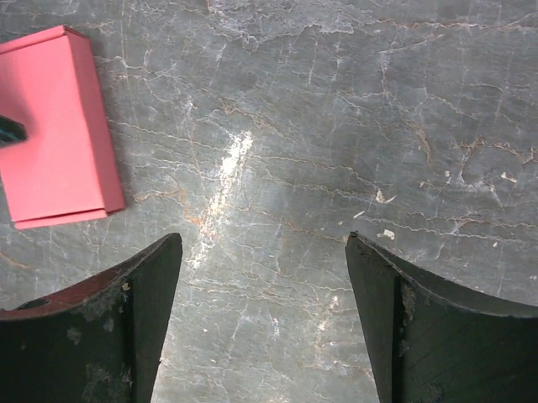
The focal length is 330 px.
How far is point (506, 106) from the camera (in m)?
0.189
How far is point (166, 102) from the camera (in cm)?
23.3
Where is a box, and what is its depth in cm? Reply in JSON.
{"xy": [60, 178], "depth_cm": 23.1}
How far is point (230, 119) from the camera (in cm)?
22.5
